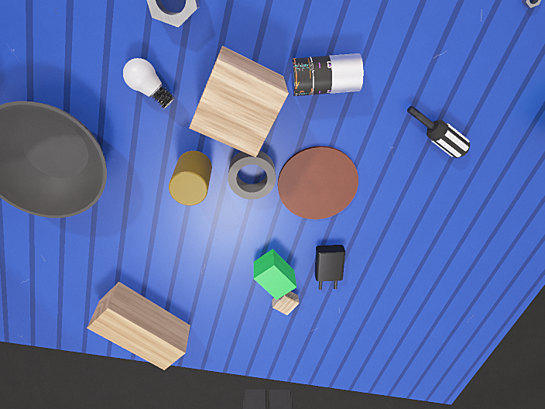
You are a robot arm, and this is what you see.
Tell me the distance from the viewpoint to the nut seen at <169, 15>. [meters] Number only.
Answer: 0.338
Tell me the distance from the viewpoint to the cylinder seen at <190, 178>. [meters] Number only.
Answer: 0.379
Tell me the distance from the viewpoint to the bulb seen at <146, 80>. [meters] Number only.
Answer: 0.359
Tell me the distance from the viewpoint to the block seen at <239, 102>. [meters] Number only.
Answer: 0.335
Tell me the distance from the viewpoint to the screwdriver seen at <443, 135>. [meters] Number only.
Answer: 0.401
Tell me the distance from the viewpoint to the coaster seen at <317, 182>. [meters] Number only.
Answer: 0.441
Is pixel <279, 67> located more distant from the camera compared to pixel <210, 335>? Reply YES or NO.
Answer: NO
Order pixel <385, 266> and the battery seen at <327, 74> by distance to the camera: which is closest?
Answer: battery seen at <327, 74>
